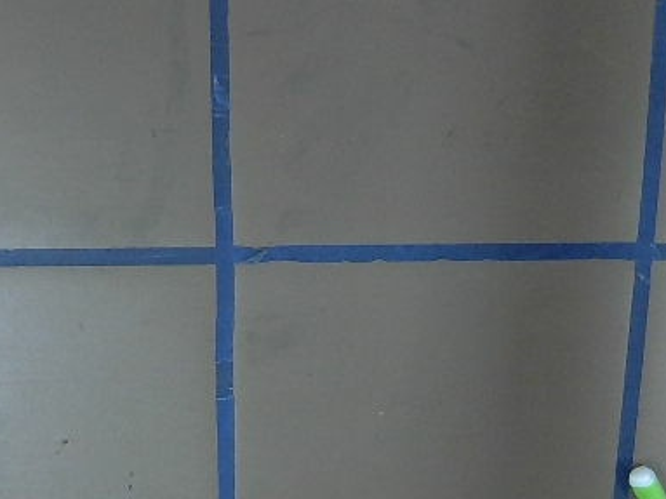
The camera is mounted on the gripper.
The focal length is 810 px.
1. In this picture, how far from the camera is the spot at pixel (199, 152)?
436 millimetres
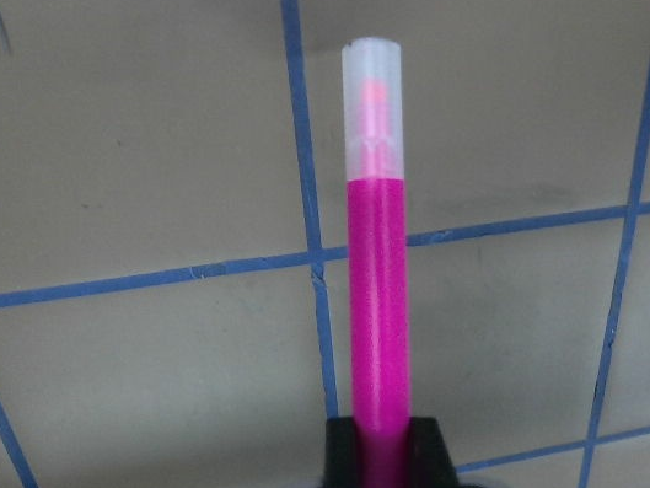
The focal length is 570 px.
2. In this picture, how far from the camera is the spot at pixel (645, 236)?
428 millimetres
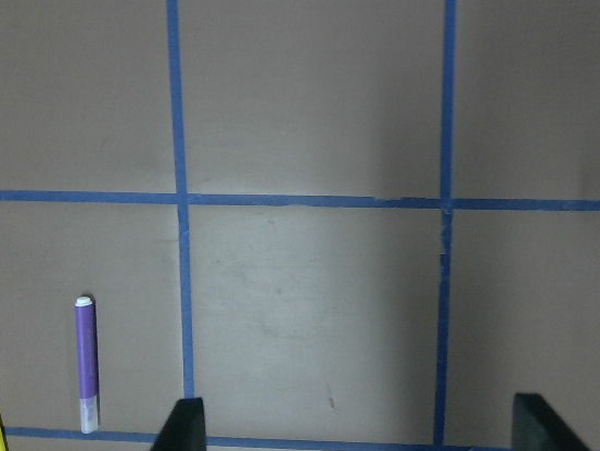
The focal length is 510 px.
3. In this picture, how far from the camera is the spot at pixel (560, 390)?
473 millimetres
